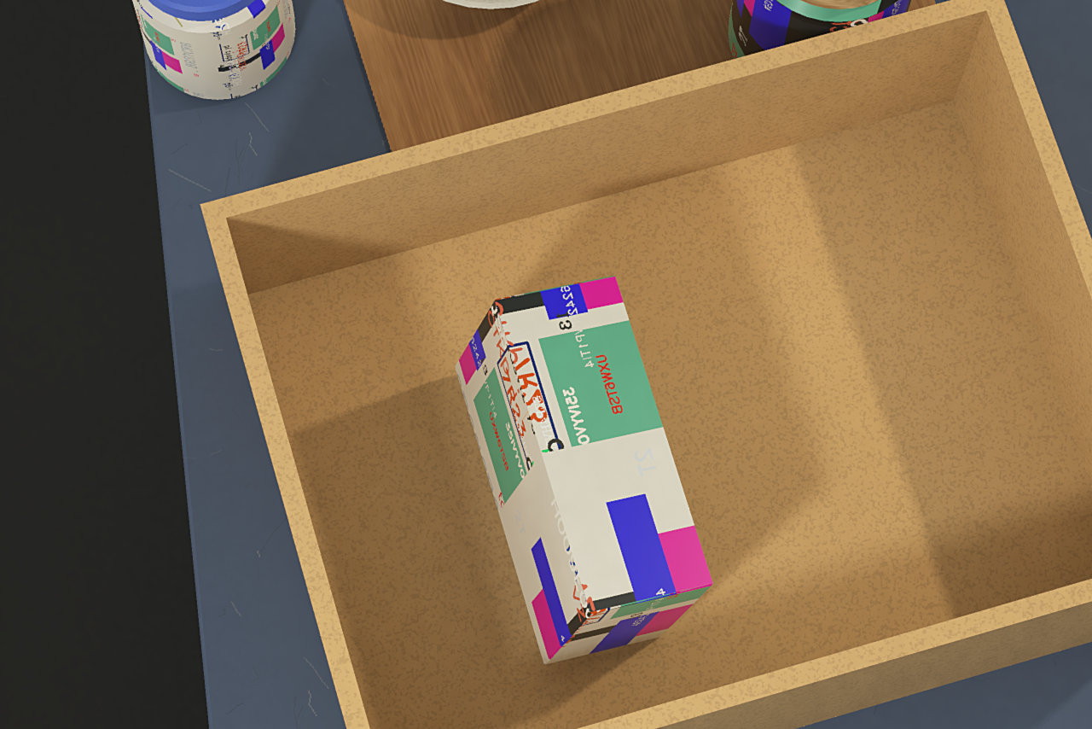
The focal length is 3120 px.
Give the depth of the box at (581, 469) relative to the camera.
Approximately 146 cm

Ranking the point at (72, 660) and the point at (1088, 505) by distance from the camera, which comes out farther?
The point at (72, 660)

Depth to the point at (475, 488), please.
Approximately 156 cm

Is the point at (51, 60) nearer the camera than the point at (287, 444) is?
No

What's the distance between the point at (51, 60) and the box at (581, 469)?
Approximately 102 cm

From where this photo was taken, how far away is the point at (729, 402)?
Approximately 157 cm

